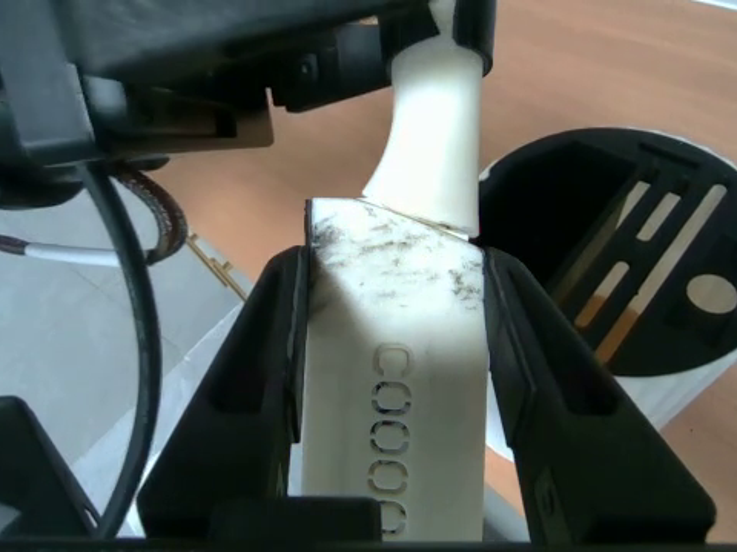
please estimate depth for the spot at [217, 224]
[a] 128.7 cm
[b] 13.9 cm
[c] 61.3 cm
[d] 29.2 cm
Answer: c
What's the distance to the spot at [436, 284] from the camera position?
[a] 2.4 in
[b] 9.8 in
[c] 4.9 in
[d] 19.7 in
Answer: c
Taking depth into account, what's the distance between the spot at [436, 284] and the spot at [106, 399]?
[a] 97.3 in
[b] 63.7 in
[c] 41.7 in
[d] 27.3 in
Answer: b
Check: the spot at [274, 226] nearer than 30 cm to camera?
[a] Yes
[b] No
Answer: b
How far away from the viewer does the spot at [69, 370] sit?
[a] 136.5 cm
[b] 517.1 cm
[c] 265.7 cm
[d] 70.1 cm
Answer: a
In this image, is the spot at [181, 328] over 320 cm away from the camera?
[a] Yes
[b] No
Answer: b
